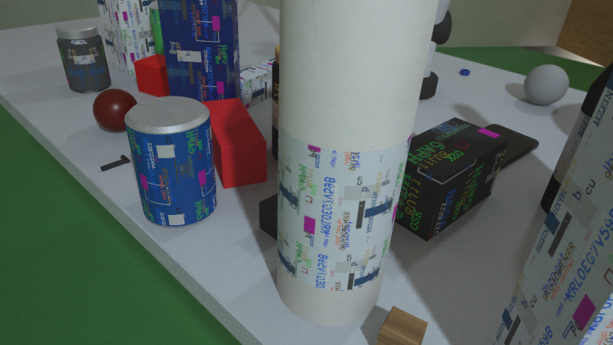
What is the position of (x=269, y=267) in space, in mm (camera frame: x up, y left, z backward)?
(-84, 33, -374)

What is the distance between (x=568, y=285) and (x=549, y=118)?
54.6cm

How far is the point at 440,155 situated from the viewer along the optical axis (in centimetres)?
40.8

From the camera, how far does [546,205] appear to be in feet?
1.507

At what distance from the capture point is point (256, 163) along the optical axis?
467 millimetres

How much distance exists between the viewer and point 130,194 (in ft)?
1.493

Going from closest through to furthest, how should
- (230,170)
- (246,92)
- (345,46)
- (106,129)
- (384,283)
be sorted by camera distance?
(345,46) → (384,283) → (230,170) → (106,129) → (246,92)

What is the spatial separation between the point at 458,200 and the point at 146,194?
30.1 cm

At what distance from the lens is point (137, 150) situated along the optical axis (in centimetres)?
36.7

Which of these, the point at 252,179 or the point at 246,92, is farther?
the point at 246,92

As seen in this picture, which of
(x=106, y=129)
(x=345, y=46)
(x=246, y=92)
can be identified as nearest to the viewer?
(x=345, y=46)

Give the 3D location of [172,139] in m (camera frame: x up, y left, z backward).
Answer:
(0.028, 0.113, -0.357)

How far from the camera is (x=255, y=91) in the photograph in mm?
654

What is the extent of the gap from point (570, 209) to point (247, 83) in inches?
19.55

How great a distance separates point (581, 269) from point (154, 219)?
345 mm

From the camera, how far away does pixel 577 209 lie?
210 mm

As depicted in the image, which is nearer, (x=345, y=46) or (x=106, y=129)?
(x=345, y=46)

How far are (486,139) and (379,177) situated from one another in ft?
0.777

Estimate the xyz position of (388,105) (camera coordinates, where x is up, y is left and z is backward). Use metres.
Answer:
(0.036, -0.045, -0.229)

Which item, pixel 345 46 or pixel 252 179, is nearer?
pixel 345 46

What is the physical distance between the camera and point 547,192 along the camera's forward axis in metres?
0.459

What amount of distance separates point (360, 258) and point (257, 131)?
23.3cm

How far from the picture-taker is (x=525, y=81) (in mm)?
708
